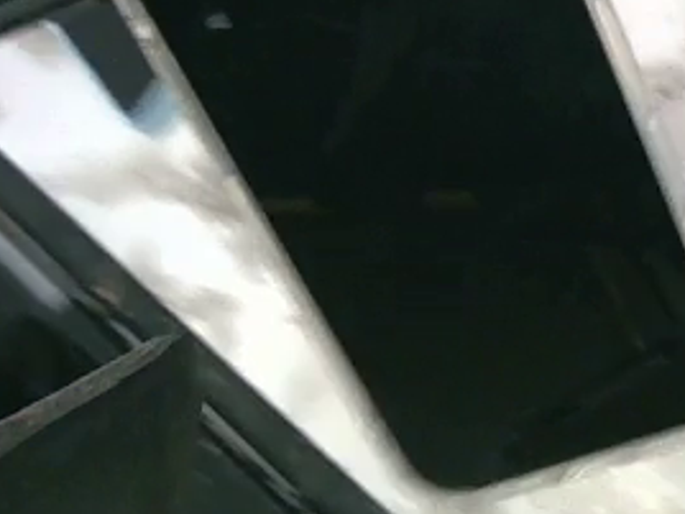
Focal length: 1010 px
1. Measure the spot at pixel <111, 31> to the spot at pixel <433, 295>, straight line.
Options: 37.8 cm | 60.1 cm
37.8 cm
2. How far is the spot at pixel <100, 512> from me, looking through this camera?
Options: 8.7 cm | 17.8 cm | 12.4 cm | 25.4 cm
12.4 cm
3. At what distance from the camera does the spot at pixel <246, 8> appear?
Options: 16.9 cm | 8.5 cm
16.9 cm
